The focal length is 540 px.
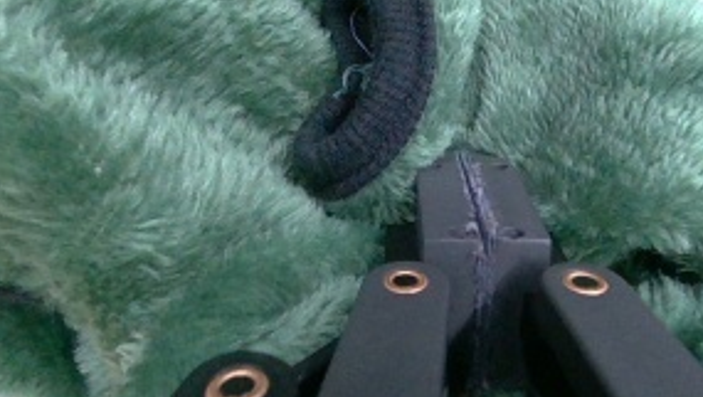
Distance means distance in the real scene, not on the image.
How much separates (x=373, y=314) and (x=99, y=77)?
0.050 m

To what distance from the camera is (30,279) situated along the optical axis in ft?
0.271

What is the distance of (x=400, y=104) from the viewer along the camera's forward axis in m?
0.089

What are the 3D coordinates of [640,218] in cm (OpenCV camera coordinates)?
(4.6, 0.3, 8.0)

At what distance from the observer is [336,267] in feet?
0.290

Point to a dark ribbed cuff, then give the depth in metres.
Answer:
(368, 77), 0.091 metres

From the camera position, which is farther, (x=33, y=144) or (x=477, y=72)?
(x=477, y=72)

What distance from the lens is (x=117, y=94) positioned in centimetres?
7.8

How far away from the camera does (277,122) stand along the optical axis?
9.4cm

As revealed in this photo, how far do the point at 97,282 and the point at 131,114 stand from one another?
0.024m

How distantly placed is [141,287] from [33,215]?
1.7cm

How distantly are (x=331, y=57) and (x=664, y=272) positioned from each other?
2.65 inches

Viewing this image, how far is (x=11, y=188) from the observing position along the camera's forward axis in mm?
74

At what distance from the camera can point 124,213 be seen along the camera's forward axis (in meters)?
0.079

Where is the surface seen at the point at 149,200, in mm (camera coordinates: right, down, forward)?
(-28, 0, 80)

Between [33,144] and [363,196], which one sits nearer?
[33,144]

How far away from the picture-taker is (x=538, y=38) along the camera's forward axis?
9.1 centimetres
